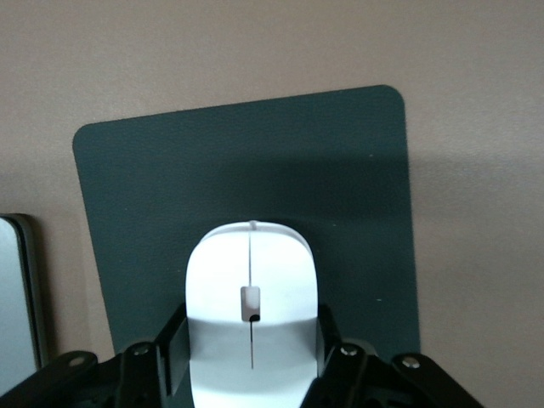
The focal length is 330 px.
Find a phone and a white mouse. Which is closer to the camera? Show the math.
Phone: pixel (23, 350), depth ~ 16.3 cm
White mouse: pixel (252, 282), depth ~ 13.4 cm
Depths: 13.4 < 16.3
Closer to the camera: white mouse
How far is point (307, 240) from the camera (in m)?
0.17
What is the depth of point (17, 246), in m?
0.16
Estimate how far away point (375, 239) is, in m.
0.17
